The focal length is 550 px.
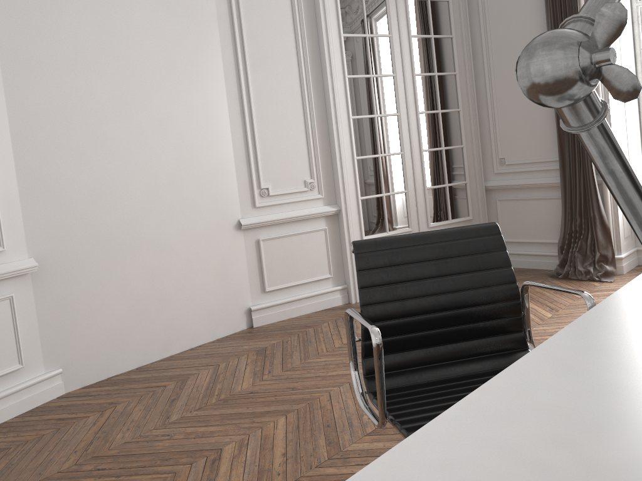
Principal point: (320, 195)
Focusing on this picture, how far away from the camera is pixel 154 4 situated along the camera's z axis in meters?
3.70

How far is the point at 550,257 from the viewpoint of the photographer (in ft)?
16.1

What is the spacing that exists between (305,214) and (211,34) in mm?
1507

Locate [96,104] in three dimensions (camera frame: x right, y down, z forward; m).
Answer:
(-1.38, -0.56, 3.40)

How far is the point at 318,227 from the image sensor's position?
14.6 feet

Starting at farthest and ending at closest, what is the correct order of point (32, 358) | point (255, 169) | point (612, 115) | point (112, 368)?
point (612, 115) > point (255, 169) > point (112, 368) > point (32, 358)

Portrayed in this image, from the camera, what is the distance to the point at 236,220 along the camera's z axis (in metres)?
4.09

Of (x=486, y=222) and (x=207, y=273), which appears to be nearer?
(x=207, y=273)

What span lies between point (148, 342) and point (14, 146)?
4.75ft

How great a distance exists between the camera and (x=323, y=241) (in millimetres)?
4446

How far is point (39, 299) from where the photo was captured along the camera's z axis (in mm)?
3139

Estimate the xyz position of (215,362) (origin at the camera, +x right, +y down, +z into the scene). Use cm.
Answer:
(-66, 104, 346)

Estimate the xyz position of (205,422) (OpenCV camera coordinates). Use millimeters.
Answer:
(-551, 1081, 2638)

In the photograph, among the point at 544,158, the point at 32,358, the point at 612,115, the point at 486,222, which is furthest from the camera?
the point at 486,222

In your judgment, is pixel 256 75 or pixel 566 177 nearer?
pixel 256 75

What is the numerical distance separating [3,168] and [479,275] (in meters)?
2.62

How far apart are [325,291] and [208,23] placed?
222cm

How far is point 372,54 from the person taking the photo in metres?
4.63

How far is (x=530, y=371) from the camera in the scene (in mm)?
1010

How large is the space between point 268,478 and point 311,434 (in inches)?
13.5

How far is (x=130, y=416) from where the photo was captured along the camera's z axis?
2806 mm

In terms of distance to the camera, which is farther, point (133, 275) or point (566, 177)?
point (566, 177)

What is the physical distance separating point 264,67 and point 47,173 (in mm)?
1758
